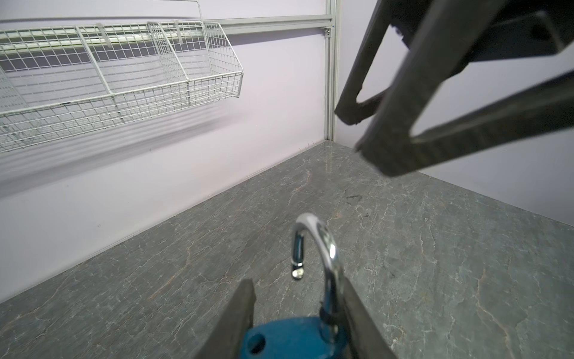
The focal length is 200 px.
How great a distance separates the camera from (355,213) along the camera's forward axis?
1.605 ft

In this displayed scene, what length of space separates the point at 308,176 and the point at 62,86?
56.1 cm

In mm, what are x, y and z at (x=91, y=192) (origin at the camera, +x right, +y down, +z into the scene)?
(-441, 33, 444)

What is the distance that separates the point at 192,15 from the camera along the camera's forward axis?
436 mm

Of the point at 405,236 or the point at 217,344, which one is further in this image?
the point at 405,236

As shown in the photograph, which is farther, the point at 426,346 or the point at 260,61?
the point at 260,61

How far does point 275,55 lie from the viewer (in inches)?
24.42

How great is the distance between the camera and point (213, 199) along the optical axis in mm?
582

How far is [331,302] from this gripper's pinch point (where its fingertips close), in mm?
27

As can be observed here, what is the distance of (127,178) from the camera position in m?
0.479

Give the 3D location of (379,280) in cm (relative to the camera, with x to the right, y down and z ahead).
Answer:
(15.6, 16.9, 35.3)

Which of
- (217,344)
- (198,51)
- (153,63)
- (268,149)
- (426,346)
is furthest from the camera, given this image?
(268,149)

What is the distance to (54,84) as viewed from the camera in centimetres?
35.3

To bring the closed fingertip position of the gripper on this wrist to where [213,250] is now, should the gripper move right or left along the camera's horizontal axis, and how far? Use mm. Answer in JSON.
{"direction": "left", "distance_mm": 167}

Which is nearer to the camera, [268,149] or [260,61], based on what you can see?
[260,61]

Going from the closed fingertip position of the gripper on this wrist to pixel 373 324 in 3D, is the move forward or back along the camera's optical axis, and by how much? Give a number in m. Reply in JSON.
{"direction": "back", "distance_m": 0.027}

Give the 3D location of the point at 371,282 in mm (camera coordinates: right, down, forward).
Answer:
(140, 172, 351)

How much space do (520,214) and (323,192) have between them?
0.435 meters

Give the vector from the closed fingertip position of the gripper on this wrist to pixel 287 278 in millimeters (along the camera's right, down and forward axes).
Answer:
(-6, 124, 275)

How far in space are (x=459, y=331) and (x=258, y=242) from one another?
355 millimetres

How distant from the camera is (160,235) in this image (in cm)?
48.4

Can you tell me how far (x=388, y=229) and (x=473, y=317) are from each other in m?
0.177

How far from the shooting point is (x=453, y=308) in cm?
30.8

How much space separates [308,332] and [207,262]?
1.310 feet

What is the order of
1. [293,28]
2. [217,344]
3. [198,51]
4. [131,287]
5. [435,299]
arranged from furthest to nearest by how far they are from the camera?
[293,28] → [198,51] → [131,287] → [435,299] → [217,344]

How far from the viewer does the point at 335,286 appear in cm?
7.5

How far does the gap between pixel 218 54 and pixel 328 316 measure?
0.577m
